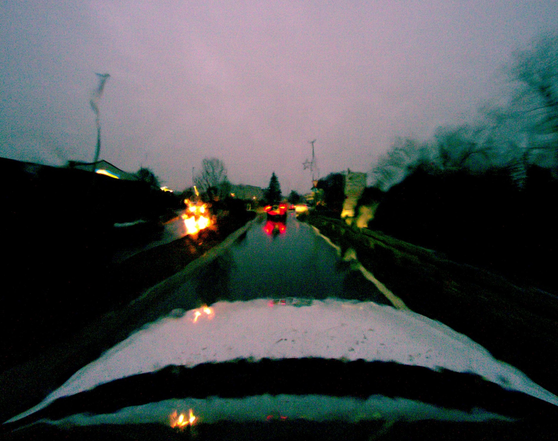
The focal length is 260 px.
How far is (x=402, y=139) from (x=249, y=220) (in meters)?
12.3

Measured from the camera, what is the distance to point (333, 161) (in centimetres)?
2681

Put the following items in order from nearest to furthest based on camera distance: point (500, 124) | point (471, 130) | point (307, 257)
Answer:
1. point (500, 124)
2. point (471, 130)
3. point (307, 257)

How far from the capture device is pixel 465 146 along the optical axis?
7728 mm

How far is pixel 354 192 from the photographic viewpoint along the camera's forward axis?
12.7 meters

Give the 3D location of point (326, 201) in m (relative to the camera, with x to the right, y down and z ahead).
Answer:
(5.08, -2.02, 27.40)

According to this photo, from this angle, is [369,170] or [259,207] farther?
[259,207]

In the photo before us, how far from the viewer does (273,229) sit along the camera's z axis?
24.7 m

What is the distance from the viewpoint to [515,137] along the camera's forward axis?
25.0ft

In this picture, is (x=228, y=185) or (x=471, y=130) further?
(x=228, y=185)

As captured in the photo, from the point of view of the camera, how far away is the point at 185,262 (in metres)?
6.31

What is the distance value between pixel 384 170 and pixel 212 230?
34.8 ft

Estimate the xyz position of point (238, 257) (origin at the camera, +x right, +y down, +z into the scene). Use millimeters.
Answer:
(-1112, 1001, 7217)

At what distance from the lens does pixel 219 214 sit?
11.9m

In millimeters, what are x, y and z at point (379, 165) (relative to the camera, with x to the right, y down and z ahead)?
(6255, -3364, 15686)

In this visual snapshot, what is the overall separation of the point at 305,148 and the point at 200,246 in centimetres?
2092

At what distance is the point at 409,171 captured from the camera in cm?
815

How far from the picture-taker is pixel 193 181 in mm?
11827

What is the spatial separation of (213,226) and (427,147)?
11.7 m

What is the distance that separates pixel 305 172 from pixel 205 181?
16894 mm

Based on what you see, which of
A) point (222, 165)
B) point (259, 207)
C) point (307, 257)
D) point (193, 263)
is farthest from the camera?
point (259, 207)

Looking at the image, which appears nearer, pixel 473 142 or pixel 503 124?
pixel 503 124

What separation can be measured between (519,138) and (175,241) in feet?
38.2
